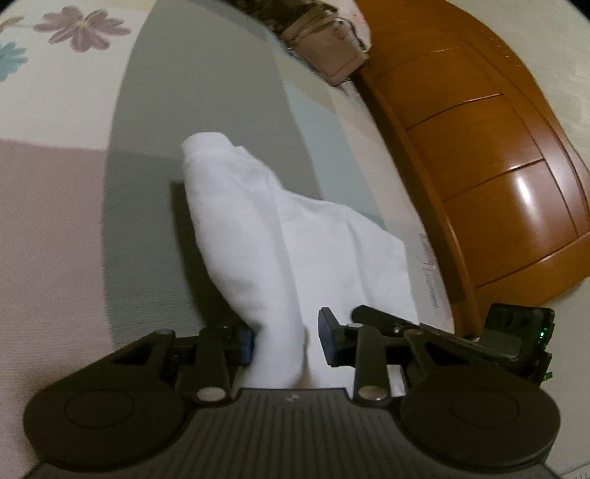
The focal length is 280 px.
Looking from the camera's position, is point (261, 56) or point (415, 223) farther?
point (415, 223)

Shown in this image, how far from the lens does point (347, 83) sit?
30.15 inches

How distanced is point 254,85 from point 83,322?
1.076 feet

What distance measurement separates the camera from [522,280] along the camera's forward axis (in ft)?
1.704

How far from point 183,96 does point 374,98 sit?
2.570 feet

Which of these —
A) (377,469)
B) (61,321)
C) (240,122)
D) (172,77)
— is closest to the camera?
(377,469)

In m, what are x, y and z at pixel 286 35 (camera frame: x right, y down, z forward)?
(-0.015, -0.486, 0.486)

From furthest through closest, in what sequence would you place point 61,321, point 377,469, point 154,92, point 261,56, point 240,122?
point 261,56
point 240,122
point 154,92
point 61,321
point 377,469

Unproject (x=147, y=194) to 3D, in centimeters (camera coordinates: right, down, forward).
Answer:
(-9.1, -3.4, 15.4)

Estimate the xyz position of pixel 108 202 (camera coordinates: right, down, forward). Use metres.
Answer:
(-0.107, -0.027, 0.132)

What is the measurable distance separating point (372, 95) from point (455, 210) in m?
0.475

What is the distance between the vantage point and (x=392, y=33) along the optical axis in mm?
786

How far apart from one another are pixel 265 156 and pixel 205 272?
147mm

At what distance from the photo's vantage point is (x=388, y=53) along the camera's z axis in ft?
2.602

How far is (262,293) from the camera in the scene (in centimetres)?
12.8

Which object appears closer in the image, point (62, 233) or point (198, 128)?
point (62, 233)

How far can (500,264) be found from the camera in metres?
0.560

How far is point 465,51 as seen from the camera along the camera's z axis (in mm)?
639

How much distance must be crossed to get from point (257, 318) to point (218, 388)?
62mm

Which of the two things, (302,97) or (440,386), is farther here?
(302,97)

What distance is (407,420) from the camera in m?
0.048

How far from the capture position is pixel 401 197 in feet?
2.015

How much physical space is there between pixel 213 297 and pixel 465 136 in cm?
81.0
